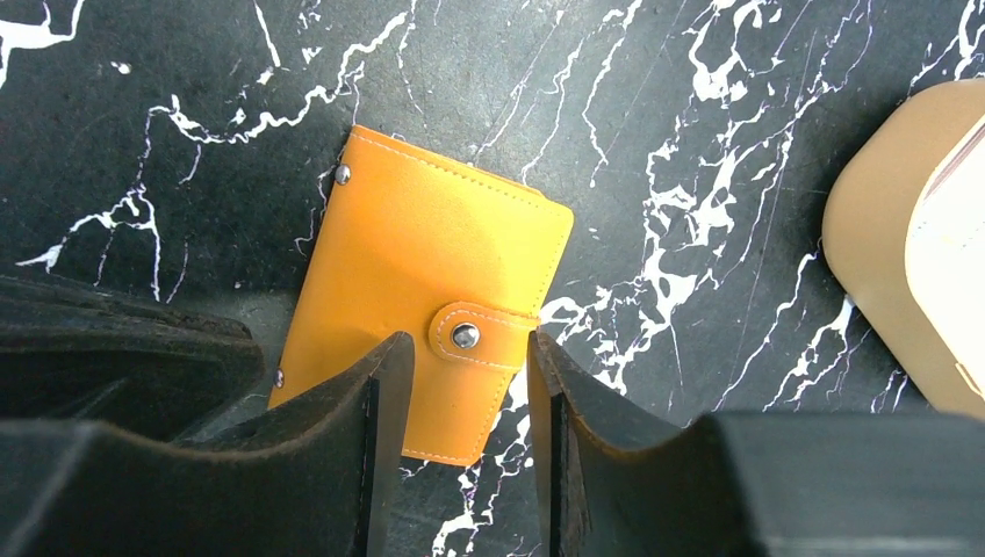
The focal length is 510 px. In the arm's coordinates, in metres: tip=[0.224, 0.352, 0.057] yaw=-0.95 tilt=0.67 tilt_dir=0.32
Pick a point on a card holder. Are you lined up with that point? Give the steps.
Card holder: at (443, 238)
Spot straight below the gripper: (455, 323)
Error right in the image ≈ -0.003 m
Error up in the image ≈ 0.028 m
Image right, in the arm's axes = (cos(yaw), sin(yaw)) = (cos(-0.95), sin(-0.95)) = (0.582, -0.813)
Image up, in the arm's axes = (-sin(yaw), cos(yaw)) = (0.813, 0.582)
Move = error right × image right + error up × image up = -0.003 × (0.582, -0.813) + 0.028 × (0.813, 0.582) = (0.021, 0.019) m
New position = tip + move = (0.224, 0.352) + (0.021, 0.019) = (0.245, 0.371) m
Length of the move = √(0.021² + 0.019²) = 0.028 m
Lined up (within 0.02 m)? 0.028 ≥ 0.02, so no
